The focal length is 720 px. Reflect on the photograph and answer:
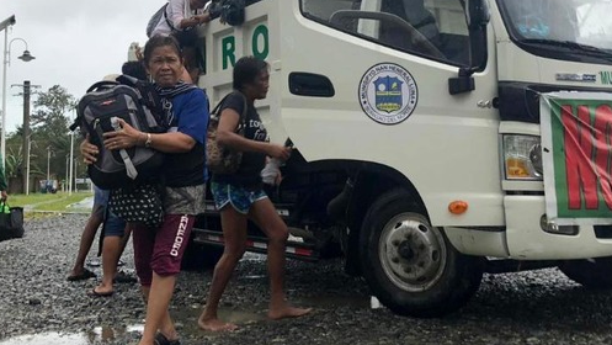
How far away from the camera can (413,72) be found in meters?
4.29

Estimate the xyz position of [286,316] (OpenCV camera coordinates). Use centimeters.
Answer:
(-13, 94, 475)

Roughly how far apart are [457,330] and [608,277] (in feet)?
6.03

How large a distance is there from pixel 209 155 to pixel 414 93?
1293 millimetres

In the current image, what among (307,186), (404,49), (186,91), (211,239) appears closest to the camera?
(186,91)

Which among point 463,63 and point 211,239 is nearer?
point 463,63

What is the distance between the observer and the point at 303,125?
4.43 metres

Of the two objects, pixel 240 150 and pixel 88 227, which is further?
pixel 88 227

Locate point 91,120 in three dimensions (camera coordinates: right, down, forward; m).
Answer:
(-1.05, -0.26, 3.52)

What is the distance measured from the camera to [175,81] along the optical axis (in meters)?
3.81

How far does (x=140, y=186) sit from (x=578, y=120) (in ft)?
7.83

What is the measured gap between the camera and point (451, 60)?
423cm

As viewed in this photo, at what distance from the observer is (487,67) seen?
410cm

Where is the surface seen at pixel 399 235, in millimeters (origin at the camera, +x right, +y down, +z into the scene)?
(583, 394, 4495)

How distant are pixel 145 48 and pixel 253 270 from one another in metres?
3.86

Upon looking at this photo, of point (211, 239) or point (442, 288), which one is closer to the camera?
point (442, 288)

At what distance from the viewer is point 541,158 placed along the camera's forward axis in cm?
395

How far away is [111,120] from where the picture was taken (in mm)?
3477

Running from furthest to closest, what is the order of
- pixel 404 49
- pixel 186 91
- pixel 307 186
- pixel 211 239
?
pixel 211 239 > pixel 307 186 > pixel 404 49 > pixel 186 91

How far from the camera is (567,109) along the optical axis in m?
3.95

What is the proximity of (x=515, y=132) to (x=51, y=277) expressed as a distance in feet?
15.9

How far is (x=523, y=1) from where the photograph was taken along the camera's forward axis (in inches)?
167

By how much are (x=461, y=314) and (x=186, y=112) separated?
230cm
